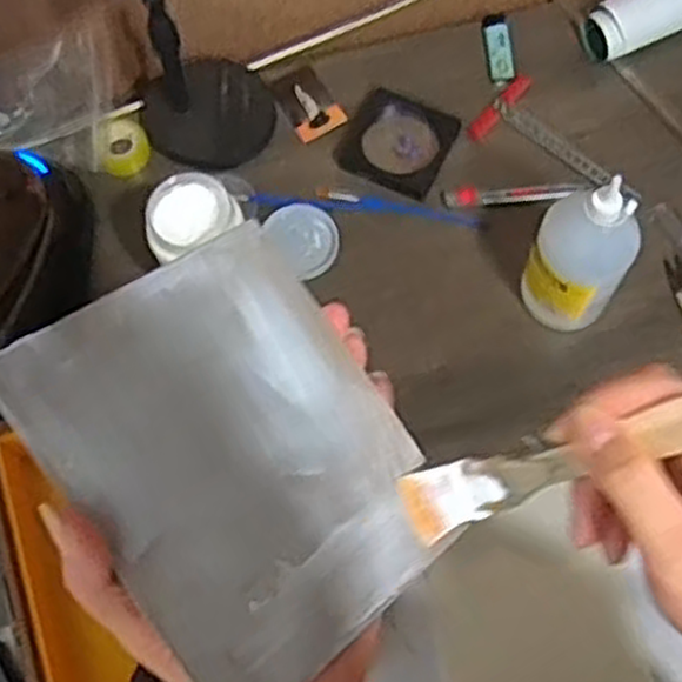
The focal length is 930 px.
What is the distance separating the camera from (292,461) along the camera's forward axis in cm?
37.7

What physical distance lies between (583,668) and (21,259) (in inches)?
22.20

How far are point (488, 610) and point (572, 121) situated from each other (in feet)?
1.588

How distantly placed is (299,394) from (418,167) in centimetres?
53.9

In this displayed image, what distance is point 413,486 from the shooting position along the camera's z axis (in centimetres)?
39.5

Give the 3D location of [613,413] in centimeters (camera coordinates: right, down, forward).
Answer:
(9.8, 2.6, 33.3)

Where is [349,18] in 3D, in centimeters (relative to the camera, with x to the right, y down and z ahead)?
(0.9, -32.6, 93.1)

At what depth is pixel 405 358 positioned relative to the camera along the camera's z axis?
82.4 centimetres

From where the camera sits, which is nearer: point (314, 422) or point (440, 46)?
point (314, 422)

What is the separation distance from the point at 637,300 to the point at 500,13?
1.131 ft

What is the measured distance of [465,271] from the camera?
84.0 centimetres

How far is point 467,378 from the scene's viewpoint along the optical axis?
811 mm

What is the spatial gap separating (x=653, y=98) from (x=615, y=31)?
0.076 m

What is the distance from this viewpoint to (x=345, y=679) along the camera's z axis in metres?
0.363

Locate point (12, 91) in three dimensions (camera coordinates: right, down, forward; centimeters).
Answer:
(-31.5, -24.0, 89.6)

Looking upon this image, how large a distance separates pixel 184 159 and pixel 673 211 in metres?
0.468

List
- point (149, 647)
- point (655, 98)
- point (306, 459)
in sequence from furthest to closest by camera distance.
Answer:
point (655, 98), point (306, 459), point (149, 647)

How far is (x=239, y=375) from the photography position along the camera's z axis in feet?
1.243

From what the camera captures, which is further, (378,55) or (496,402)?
(378,55)

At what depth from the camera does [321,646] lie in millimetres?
360

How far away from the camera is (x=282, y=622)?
355 mm

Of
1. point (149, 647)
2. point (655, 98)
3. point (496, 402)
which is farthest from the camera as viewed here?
point (655, 98)
